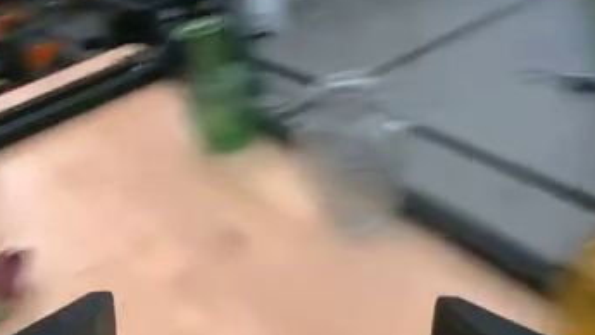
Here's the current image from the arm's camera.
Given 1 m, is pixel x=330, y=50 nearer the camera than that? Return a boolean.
False
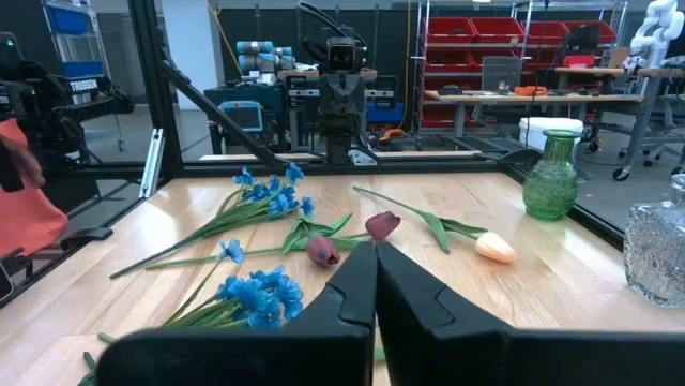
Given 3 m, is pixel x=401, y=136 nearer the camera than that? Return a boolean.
True
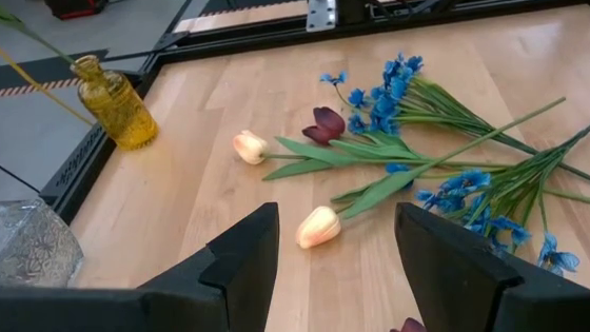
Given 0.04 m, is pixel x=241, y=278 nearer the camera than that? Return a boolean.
False
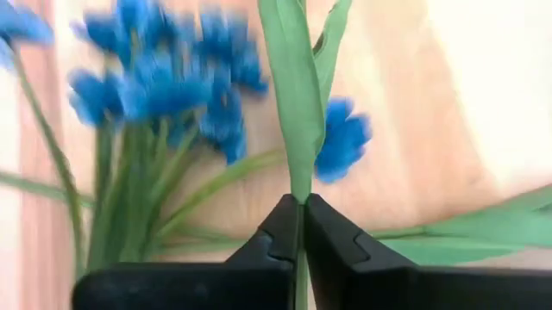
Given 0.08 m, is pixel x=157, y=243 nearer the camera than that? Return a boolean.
False
